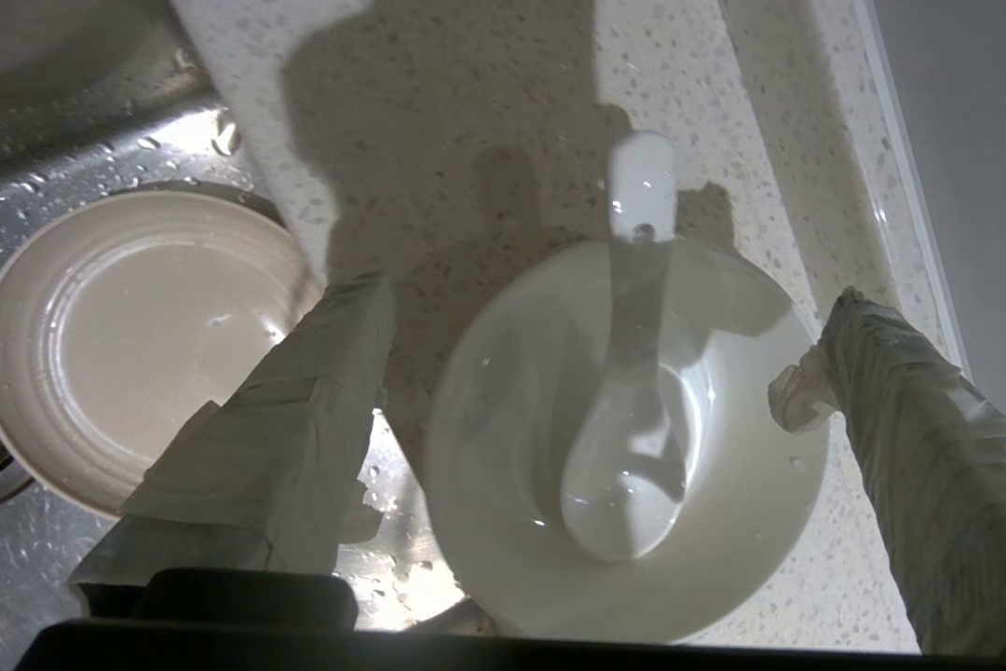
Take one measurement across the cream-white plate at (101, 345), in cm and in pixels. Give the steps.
Actual size: about 18.6 cm
Opposite edges: (6, 445), (236, 205)
Size in pixels = sqrt((236 - 6)^2 + (445 - 205)^2) = 332 px
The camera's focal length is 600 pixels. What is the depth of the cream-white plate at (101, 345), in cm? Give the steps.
Distance = focal length * actual size / size in pixels = 600 * 18.6 / 332 = 33.6 cm
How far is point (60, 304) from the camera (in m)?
0.35
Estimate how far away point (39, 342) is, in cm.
34.7
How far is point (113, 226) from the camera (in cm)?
34.5
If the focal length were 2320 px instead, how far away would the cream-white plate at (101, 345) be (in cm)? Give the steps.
Distance = focal length * actual size / size in pixels = 2320 * 18.6 / 332 = 130.0 cm
